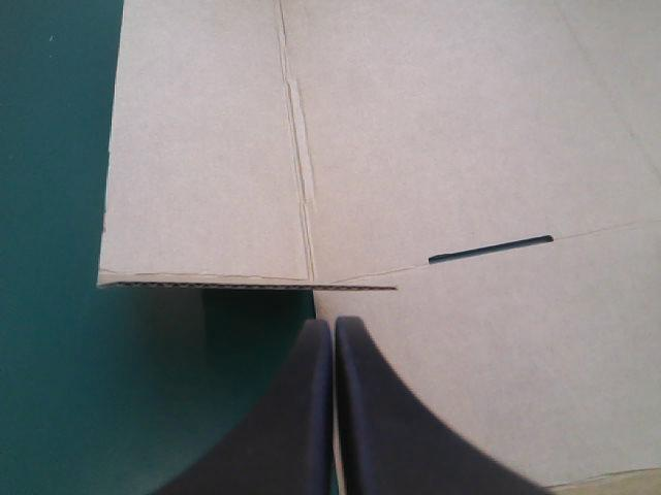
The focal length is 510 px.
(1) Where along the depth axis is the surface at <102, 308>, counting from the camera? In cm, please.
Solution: About 25.3 cm
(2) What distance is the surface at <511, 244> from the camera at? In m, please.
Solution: About 0.248 m
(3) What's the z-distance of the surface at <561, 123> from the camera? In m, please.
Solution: About 0.275 m
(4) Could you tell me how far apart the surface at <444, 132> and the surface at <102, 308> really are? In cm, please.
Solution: About 20.0 cm
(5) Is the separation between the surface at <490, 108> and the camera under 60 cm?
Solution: Yep
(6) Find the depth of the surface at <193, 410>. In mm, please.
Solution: About 226 mm
